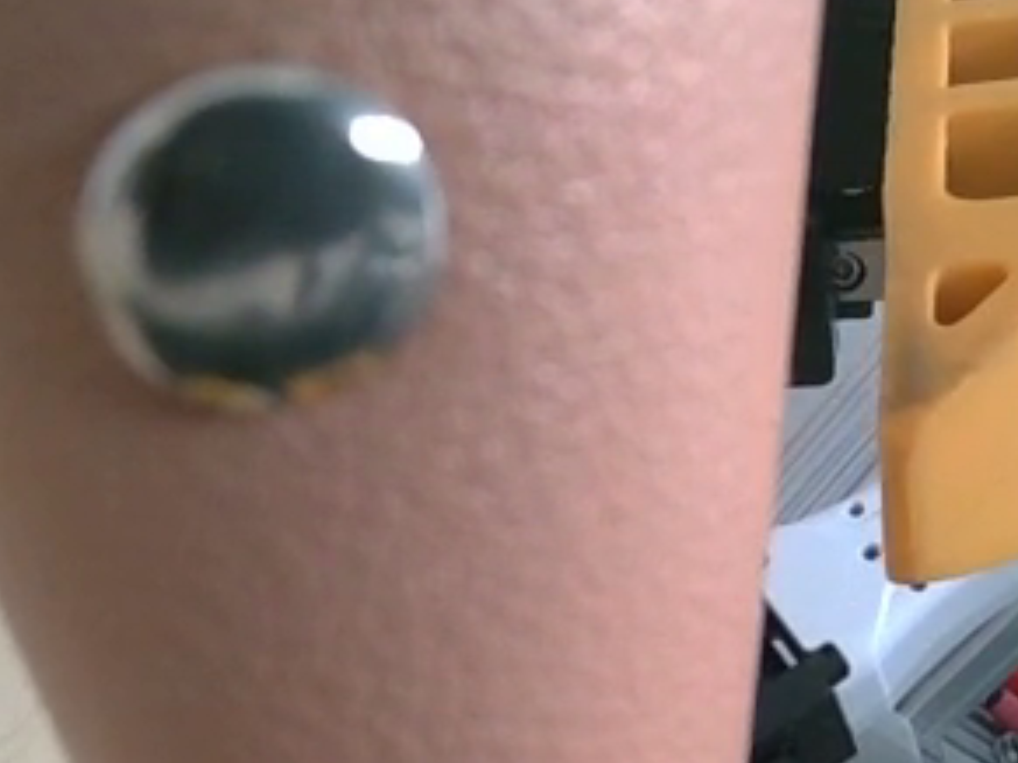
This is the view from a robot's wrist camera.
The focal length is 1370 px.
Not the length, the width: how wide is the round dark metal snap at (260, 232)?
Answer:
1.2 cm
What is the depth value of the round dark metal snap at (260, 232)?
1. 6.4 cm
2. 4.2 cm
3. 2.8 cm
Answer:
2
